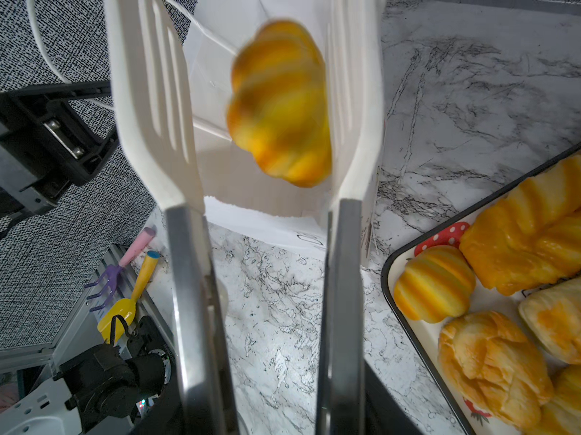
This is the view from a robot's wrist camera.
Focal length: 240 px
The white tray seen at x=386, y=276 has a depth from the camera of 0.324 metres.
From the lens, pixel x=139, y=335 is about 0.468 metres away.
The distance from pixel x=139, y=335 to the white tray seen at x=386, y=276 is 0.466 metres.
